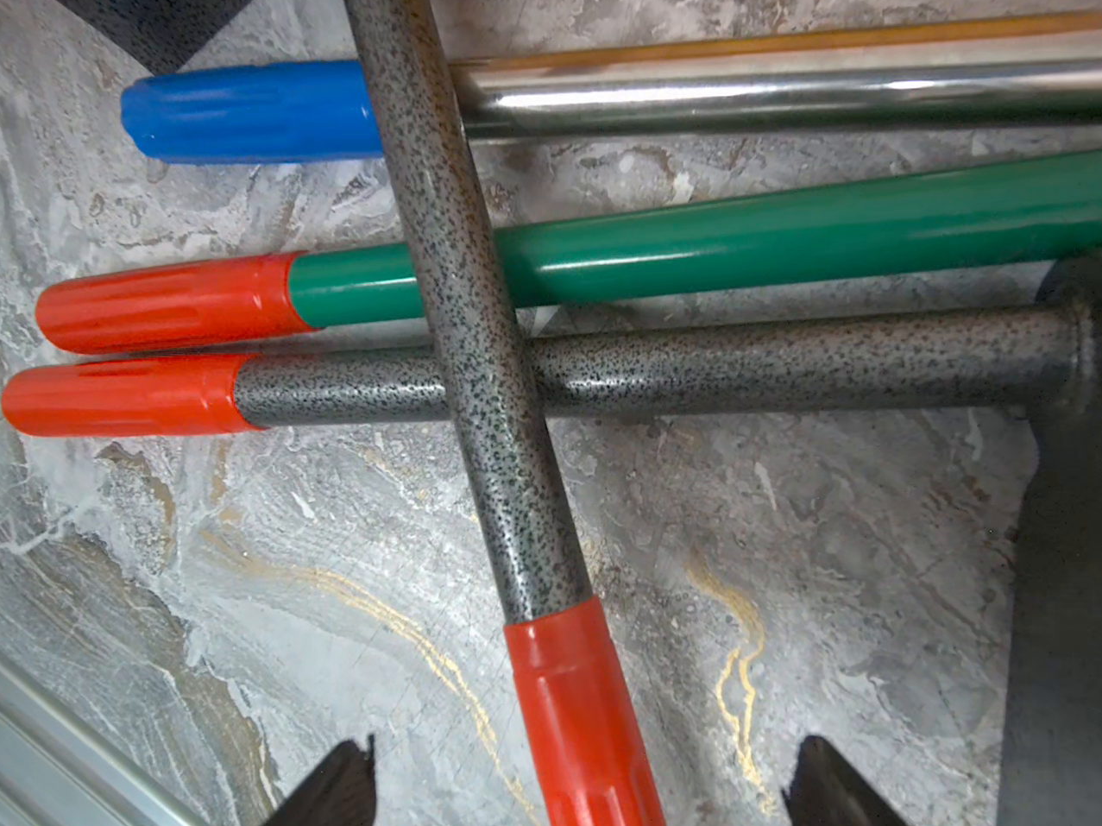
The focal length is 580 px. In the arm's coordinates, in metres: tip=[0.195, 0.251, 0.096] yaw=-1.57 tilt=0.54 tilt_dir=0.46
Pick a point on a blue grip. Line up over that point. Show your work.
Blue grip: at (286, 111)
Spot straight below the gripper: (633, 681)
Error right in the picture ≈ -0.114 m
Error up in the picture ≈ 0.149 m
Picture right, in the arm's axes = (cos(yaw), sin(yaw)) = (cos(-1.57), sin(-1.57)) = (0.001, -1.000)
Picture up, in the arm's axes = (-sin(yaw), cos(yaw)) = (1.000, 0.001)
Move = error right × picture right + error up × picture up = -0.114 × (0.001, -1.000) + 0.149 × (1.000, 0.001) = (0.149, 0.114) m
Goal = tip + move = (0.195, 0.251) + (0.149, 0.114) = (0.344, 0.365) m
Distance to move = √(0.149² + 0.114²) = 0.188 m
Lined up to begin with (within 0.02 m)? 0.188 ≥ 0.02, so no
